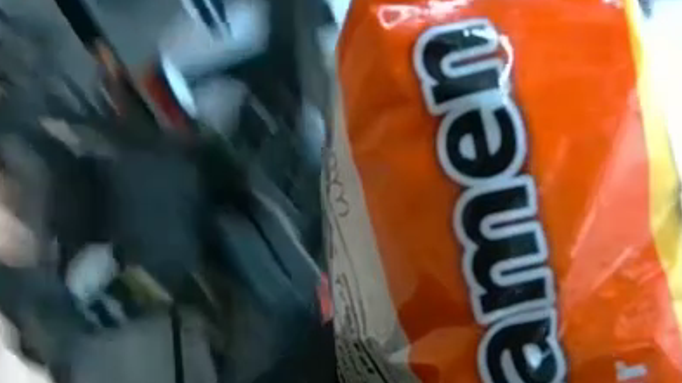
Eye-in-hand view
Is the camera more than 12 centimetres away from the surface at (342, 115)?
Nope.
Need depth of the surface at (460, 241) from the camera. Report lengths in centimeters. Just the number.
6.1
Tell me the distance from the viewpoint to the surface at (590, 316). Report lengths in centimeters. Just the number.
5.8
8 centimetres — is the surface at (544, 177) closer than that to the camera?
Yep.
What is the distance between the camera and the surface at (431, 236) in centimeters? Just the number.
6.2
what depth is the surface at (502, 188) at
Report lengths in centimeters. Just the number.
6.0
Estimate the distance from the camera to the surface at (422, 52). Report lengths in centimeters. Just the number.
6.4
